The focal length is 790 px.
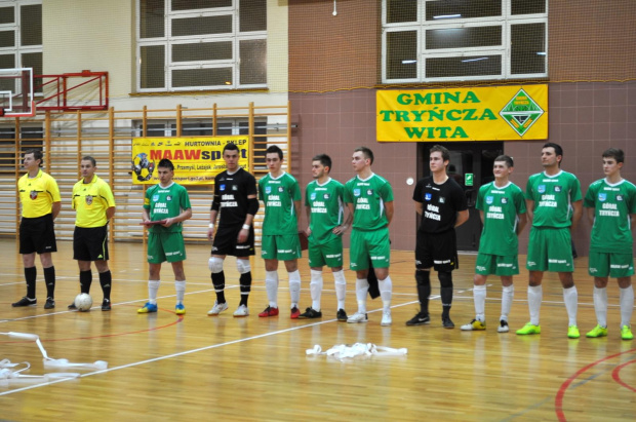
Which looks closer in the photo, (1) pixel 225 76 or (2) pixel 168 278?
(2) pixel 168 278

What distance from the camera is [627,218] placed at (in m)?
7.44

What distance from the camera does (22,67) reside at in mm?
21531

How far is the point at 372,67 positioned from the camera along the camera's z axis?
1812 cm

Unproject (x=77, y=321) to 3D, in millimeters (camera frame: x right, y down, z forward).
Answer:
(-2590, 1193, 8492)

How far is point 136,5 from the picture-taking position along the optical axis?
20.3 metres

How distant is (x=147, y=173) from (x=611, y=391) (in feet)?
52.6

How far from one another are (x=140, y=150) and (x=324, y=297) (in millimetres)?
10903

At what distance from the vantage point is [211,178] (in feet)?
64.0

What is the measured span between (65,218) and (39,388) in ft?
53.7

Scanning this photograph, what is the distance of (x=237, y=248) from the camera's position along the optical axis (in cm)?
861

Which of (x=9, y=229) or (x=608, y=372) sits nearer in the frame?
(x=608, y=372)

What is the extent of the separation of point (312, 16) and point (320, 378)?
14034 millimetres

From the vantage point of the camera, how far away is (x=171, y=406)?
198 inches

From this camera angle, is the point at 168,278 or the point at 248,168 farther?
the point at 248,168

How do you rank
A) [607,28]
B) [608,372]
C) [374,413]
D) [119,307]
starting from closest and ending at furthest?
[374,413]
[608,372]
[119,307]
[607,28]

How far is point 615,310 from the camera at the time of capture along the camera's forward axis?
9445 millimetres

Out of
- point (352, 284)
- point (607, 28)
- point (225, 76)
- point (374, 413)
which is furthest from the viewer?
point (225, 76)

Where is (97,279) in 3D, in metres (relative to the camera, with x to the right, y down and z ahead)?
(-3.47, 1.08, 12.45)

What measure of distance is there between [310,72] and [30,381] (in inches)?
546

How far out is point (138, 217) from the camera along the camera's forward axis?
20125mm

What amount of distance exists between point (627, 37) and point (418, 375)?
1252cm

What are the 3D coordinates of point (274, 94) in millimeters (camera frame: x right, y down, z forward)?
(-1053, -2800, 19047)
